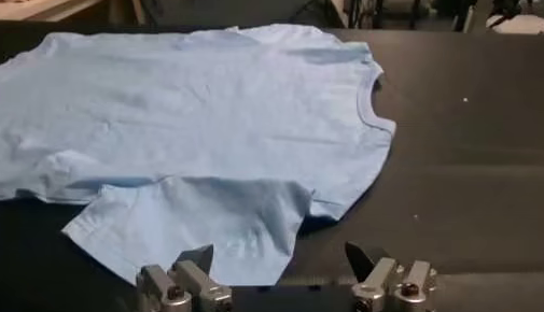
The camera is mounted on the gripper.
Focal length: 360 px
[INFO] camera-to-spot at (x=424, y=144) distance: 36.0 cm.
[INFO] camera-to-spot at (x=443, y=229) distance: 27.1 cm.
[INFO] camera-to-spot at (x=530, y=155) distance: 34.2 cm.
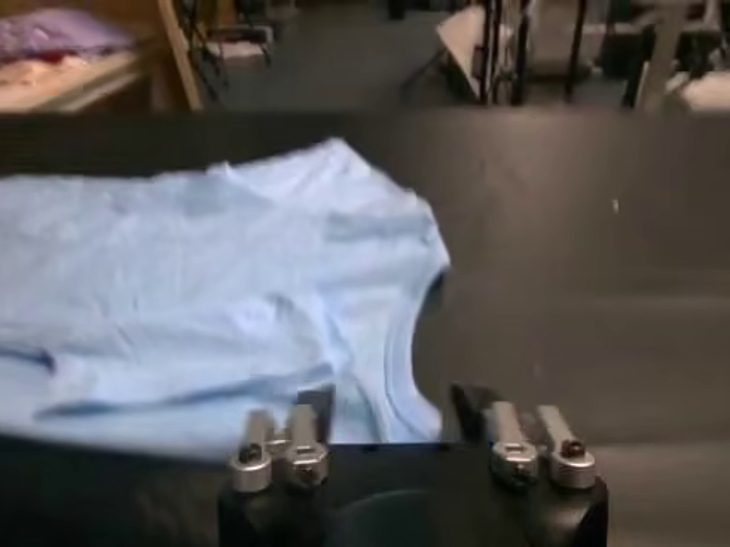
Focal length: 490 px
[INFO] camera-to-spot at (x=595, y=24) distance: 340.2 cm.
[INFO] camera-to-spot at (x=607, y=335) distance: 31.3 cm.
[INFO] camera-to-spot at (x=427, y=375) distance: 29.8 cm.
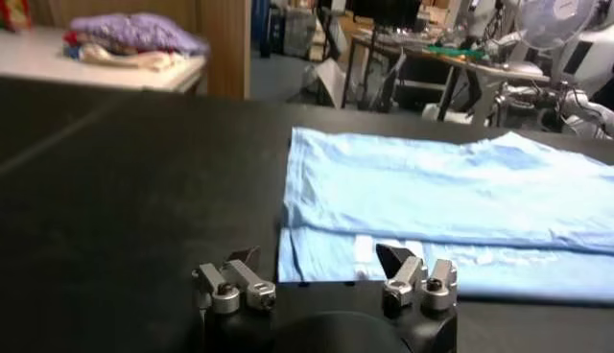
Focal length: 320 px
[INFO] camera-to-spot at (x=167, y=241) distance: 24.4 cm.
[INFO] camera-to-spot at (x=403, y=245) distance: 27.2 cm.
[INFO] camera-to-spot at (x=366, y=230) distance: 27.9 cm.
